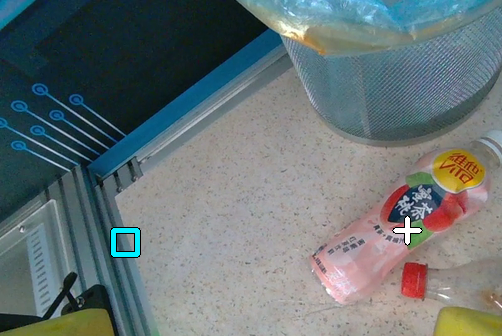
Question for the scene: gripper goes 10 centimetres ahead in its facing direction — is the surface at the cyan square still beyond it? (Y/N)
Y.
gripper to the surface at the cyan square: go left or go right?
left
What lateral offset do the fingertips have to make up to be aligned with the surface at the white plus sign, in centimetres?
right: 11.6
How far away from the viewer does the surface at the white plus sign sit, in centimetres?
27.3
